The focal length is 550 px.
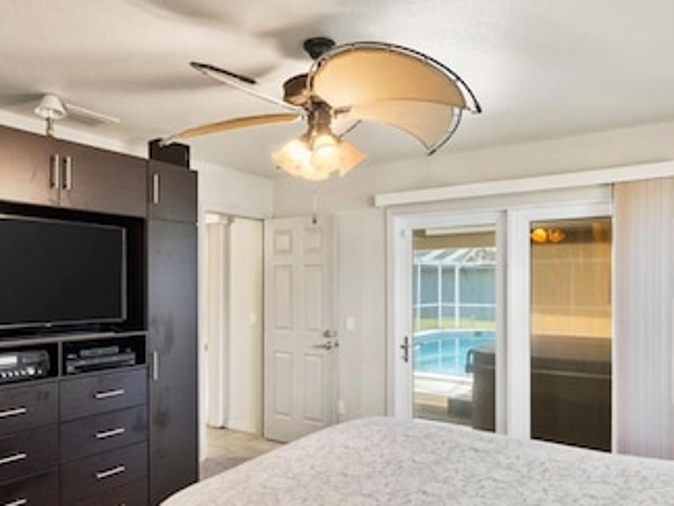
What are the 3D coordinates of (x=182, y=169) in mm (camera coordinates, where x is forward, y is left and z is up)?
(3726, 1067, 557)

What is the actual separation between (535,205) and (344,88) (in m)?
2.55

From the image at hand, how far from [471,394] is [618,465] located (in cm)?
222

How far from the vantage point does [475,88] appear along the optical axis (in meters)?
3.09

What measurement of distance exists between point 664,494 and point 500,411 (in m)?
2.28

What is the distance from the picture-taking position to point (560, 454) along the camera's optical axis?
7.90ft

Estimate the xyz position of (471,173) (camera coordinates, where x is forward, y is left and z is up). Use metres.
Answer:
(4.46, -1.05, 0.61)

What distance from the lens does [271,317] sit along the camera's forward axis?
5358mm

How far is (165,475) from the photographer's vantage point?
3483 mm

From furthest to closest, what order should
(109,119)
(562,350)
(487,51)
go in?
(562,350) → (109,119) → (487,51)

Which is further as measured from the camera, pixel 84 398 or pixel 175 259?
pixel 175 259

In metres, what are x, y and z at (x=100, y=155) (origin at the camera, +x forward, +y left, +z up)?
(3.21, 1.41, 0.57)

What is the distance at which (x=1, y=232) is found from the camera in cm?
282

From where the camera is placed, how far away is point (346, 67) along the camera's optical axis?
6.37 ft

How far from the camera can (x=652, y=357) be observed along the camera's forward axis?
3.66 meters

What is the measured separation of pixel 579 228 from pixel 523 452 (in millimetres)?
2164

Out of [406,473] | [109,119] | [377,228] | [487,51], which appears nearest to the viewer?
[406,473]

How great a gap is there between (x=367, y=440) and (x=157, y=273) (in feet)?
5.94

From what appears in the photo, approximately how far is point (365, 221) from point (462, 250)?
0.90 metres

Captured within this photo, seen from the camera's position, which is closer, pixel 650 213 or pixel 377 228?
pixel 650 213

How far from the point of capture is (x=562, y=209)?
4.09 meters

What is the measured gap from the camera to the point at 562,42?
99.6 inches

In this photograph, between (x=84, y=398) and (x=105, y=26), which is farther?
(x=84, y=398)
